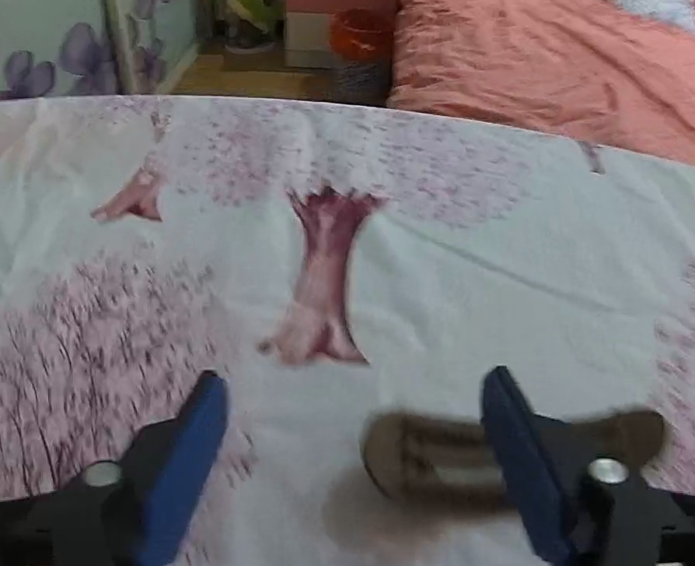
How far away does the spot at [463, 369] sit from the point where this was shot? I'd say 16.7 cm.
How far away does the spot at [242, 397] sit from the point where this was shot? I'd say 15.5 cm.
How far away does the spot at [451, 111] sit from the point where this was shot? I'd say 81.4 cm.
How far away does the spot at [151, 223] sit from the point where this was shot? I'd say 20.4 cm.
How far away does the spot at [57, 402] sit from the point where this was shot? I'd say 14.5 cm.
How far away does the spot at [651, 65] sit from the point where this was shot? I'd say 109.0 cm.
